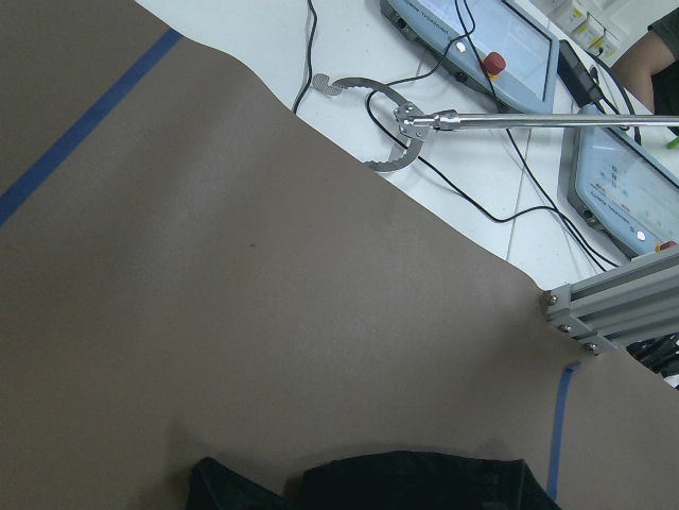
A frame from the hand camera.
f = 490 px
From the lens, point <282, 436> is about 28 centimetres away.
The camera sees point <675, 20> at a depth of 114 centimetres.
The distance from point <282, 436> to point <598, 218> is 59 centimetres.
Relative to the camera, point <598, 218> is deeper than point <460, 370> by 33 centimetres.
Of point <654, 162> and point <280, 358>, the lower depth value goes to point <280, 358>.
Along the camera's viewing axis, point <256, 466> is 27 centimetres out.
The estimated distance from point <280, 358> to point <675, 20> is 133 centimetres.
